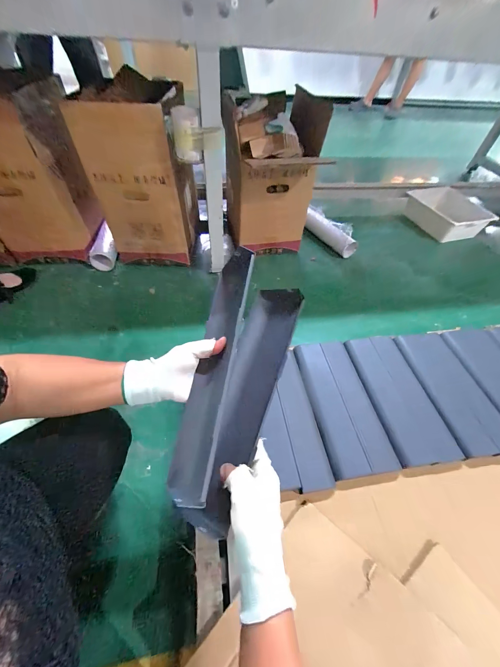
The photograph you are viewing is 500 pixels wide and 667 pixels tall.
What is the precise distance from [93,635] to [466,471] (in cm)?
78.4

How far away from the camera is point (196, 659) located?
371 millimetres

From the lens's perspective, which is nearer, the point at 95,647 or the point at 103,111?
the point at 95,647

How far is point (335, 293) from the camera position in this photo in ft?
3.57

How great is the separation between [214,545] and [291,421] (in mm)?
264

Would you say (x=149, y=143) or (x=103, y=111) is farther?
(x=149, y=143)

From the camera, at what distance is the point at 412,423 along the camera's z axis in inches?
28.09

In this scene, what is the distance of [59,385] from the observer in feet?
1.09

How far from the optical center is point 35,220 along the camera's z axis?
98.4cm

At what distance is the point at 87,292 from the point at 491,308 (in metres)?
1.64

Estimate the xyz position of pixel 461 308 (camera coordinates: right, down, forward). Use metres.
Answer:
(0.900, -0.107, 1.095)

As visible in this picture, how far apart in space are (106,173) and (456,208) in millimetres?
1949

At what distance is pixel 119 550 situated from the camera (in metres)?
0.53

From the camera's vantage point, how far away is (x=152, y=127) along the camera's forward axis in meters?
0.79

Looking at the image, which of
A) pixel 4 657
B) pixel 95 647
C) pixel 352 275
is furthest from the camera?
pixel 352 275

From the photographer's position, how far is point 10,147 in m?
0.81

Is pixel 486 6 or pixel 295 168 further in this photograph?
pixel 295 168

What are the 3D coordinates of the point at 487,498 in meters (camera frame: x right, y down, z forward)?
(0.489, 0.340, 0.531)

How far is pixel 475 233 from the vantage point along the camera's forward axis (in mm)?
1349

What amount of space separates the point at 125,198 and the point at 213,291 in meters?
0.45

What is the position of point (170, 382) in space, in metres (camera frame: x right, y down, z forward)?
(-0.106, 0.065, 0.343)

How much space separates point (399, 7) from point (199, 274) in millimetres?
882

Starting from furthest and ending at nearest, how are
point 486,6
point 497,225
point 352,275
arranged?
point 497,225 → point 352,275 → point 486,6
